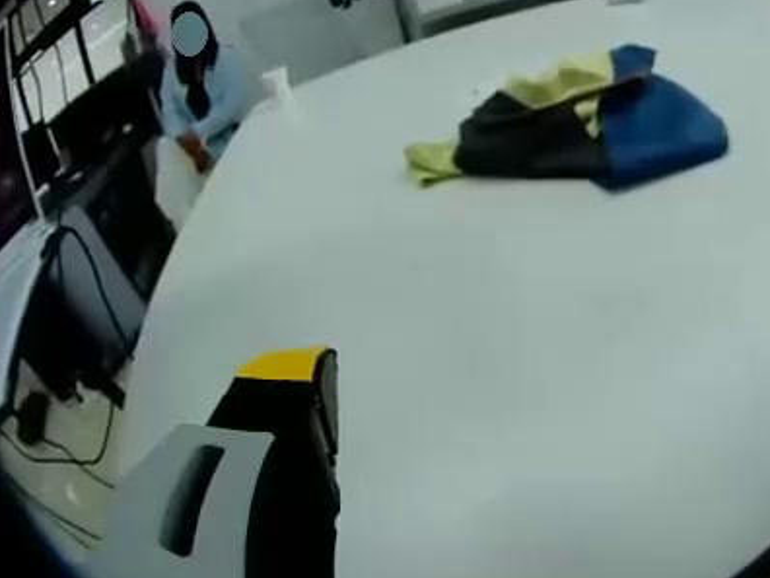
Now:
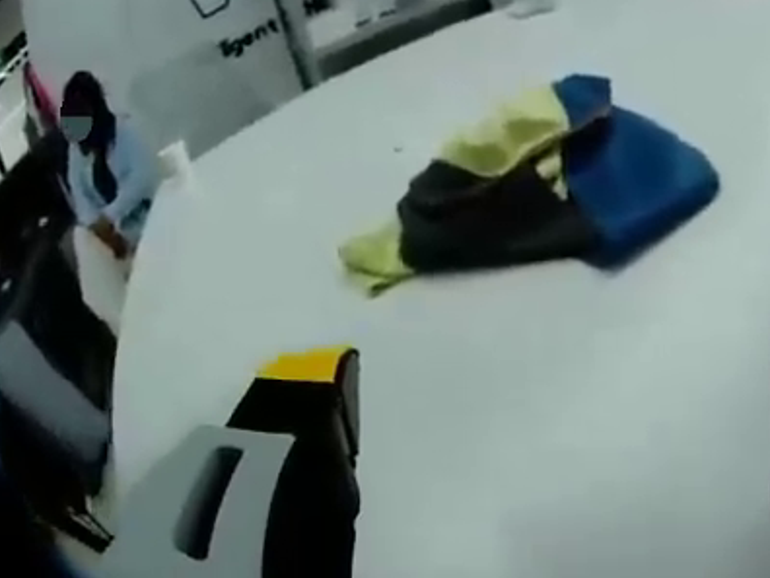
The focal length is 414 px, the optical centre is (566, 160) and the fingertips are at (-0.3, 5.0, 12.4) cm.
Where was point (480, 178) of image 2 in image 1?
[528, 108]
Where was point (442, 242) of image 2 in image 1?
[486, 152]
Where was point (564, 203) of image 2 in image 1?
[593, 139]
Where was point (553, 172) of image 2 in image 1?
[588, 113]
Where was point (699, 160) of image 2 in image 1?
[715, 124]
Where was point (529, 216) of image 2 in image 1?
[556, 141]
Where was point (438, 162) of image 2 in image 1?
[499, 92]
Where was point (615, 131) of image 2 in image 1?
[650, 92]
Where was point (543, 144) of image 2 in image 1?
[586, 91]
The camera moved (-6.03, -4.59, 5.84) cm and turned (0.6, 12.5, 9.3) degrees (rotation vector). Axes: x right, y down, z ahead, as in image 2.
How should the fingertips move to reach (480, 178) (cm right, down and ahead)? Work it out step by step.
In image 1: (528, 108)
Lens distortion: small
Without the rotation = (528, 108) rotated by (-0.6, -12.5, -9.3) degrees = (426, 125)
Parallax in x = 426 - 480 = -54 px
Pixels from centre = 426 - 566 = -140 px
Depth = (focal length · move right - pixels from centre · move ahead) / parallax = (414 · (-6.03) - (-140) · 5.84) / (-54) = (-2496.42 - (-817.6)) / (-54) = -1678.82 / (-54) = 31.1 cm
Right of the camera = (x - centre x) · depth / focal length = (480 - 566) · 31.1 / 414 = -6.5 cm
Down from the camera = (y - centre y) · depth / focal length = (178 - 160) · 31.1 / 414 = 1.4 cm
From the fingertips = (right, down, depth) - fingertips = (-6.5, 1.4, 31.1) - (-0.3, 5.0, 12.4) = (-6.2, -3.6, 18.7) cm
Between the fingers? no
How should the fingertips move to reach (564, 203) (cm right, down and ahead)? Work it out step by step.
In image 1: (593, 139)
Lens distortion: small
Without the rotation = (593, 139) rotated by (-0.6, -12.5, -9.3) degrees = (499, 146)
Parallax in x = 499 - 564 = -65 px
Pixels from centre = 499 - 566 = -67 px
Depth = (focal length · move right - pixels from centre · move ahead) / parallax = (414 · (-6.03) - (-67) · 5.84) / (-65) = (-2496.42 - (-391.28)) / (-65) = -2105.14 / (-65) = 32.4 cm
Right of the camera = (x - centre x) · depth / focal length = (564 - 566) · 32.4 / 414 = -0.2 cm
Down from the camera = (y - centre y) · depth / focal length = (203 - 160) · 32.4 / 414 = 3.4 cm
From the fingertips = (right, down, depth) - fingertips = (-0.2, 3.4, 32.4) - (-0.3, 5.0, 12.4) = (0.1, -1.6, 20.0) cm
Between the fingers? no
